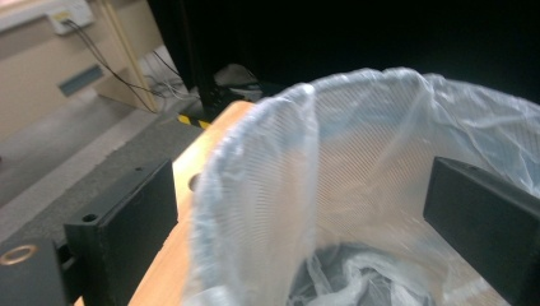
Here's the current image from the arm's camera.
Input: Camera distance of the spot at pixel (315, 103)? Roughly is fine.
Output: 22 cm.
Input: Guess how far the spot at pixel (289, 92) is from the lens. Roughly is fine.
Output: 21 cm.
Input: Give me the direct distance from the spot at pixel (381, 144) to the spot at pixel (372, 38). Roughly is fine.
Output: 94 cm.
